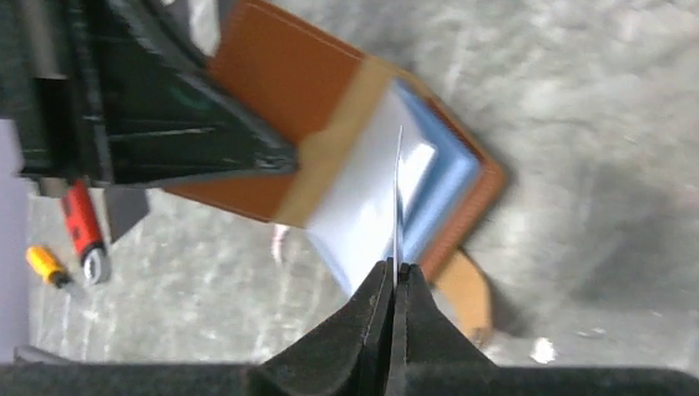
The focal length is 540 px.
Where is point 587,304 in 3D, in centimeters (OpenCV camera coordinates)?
(9.0, 4.0, 19.3)

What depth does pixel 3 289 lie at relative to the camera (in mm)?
709

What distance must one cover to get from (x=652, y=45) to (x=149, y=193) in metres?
0.40

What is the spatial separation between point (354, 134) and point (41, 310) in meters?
0.56

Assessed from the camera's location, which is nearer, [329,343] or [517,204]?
[329,343]

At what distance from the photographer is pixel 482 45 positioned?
0.23 metres

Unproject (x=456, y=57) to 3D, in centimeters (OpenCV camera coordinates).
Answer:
(4.8, -6.3, 23.9)

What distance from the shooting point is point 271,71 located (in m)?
0.24

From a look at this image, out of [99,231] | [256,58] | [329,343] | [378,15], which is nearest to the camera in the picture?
[329,343]

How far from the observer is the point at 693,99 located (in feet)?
0.55

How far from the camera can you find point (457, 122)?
23.5 centimetres

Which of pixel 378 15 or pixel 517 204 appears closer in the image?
pixel 517 204

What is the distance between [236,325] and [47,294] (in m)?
0.38

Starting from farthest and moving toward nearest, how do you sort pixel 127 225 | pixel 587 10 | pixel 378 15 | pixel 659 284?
pixel 127 225
pixel 378 15
pixel 587 10
pixel 659 284

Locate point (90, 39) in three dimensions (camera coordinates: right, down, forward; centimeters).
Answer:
(-9.3, -5.8, 20.9)

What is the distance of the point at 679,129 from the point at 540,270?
0.07 m

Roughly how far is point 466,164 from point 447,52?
0.06 meters

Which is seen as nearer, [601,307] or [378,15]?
[601,307]

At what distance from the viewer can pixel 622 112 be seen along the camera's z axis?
18.4 centimetres

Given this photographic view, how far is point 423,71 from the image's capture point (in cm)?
25.2

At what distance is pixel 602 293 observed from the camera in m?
0.19

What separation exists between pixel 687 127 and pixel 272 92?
168 millimetres

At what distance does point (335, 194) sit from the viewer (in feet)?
0.90
